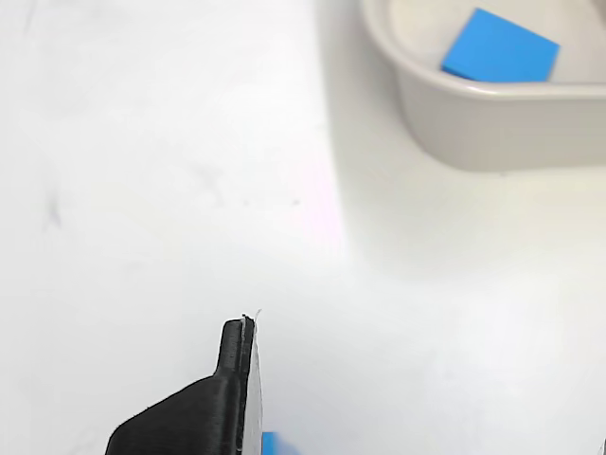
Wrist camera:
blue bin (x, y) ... Not in view.
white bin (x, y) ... [473, 133]
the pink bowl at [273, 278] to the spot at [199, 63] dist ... Not found.
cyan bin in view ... N.
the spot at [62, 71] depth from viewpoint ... 0.372 meters.
